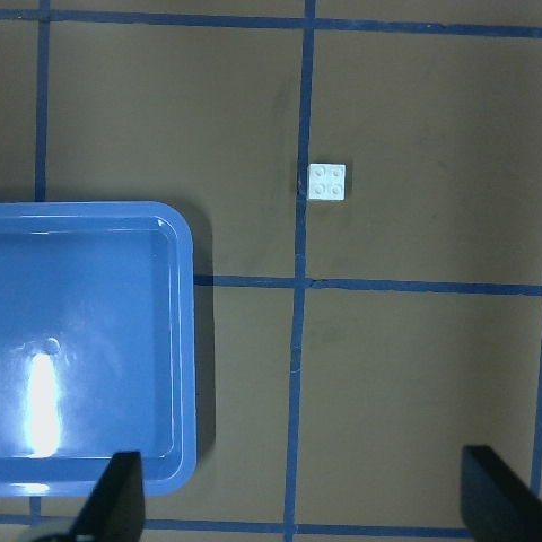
How much approach distance remains between the fingertips and the tray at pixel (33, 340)?

33.6 cm

The tray on the left side of the tool?

yes

